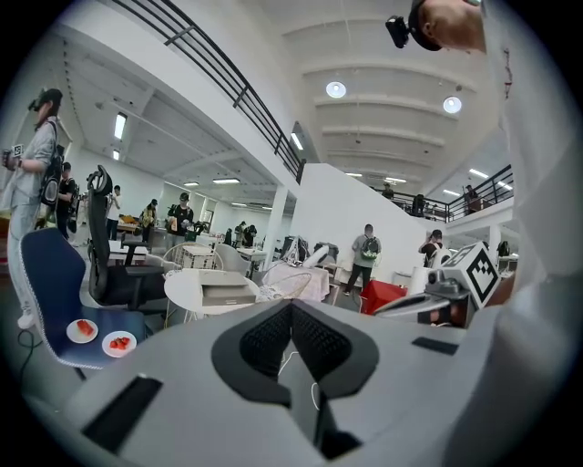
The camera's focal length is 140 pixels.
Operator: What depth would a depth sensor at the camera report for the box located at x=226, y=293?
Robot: 0.55 m
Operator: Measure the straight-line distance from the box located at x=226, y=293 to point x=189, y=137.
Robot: 3.44 m
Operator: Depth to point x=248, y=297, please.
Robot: 0.57 m
